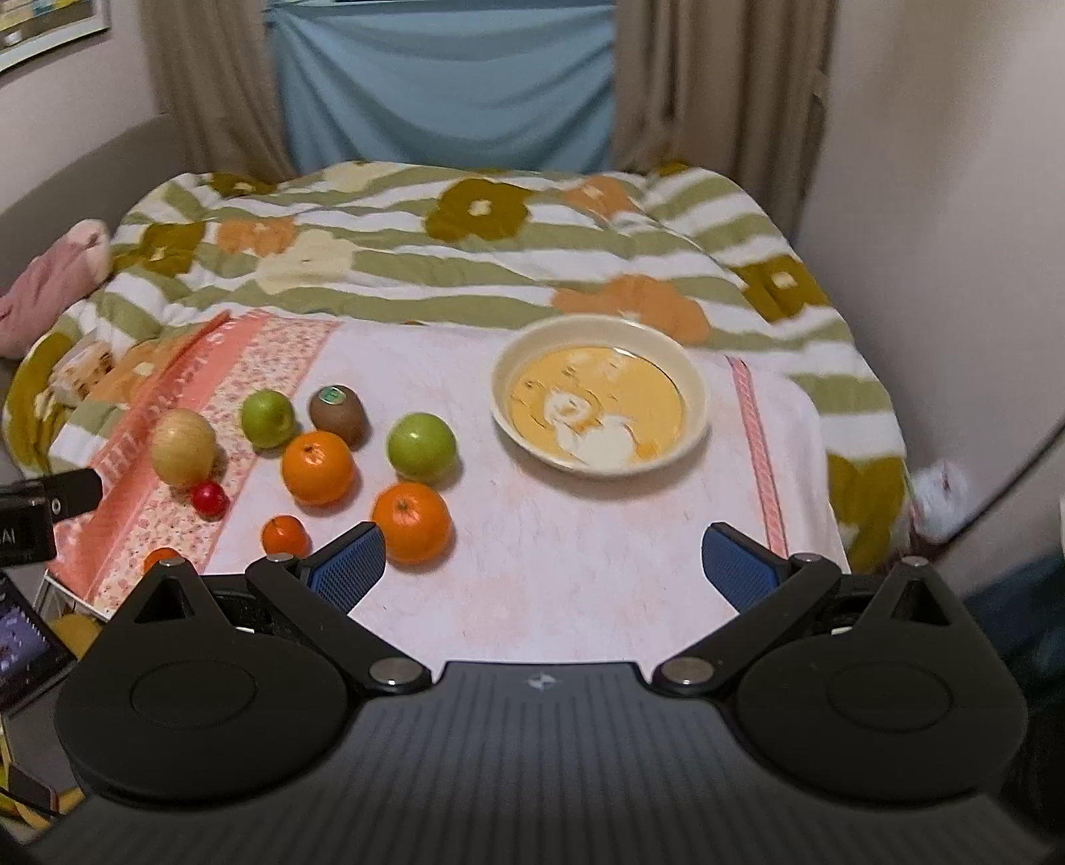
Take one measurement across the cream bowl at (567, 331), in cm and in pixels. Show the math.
Physical span ≈ 19.5 cm
Edge pixels: (492, 396), (707, 396)
Apparent span = 707 - 492 = 215 px
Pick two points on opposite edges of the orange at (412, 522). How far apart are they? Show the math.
Physical span ≈ 5.9 cm
Edge pixels: (397, 483), (428, 560)
Apparent span = √((428 - 397)² + (560 - 483)²) = 83 px
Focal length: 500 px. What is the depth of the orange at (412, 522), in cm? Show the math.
Depth = focal length × physical span / apparent span = 500 × 5.9 / 83 = 35.5 cm
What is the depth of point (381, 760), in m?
0.040
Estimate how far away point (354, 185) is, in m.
1.241
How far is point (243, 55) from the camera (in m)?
1.069
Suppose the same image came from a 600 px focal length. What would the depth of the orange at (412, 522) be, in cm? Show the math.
Depth = focal length × physical span / apparent span = 600 × 5.9 / 83 = 42.7 cm
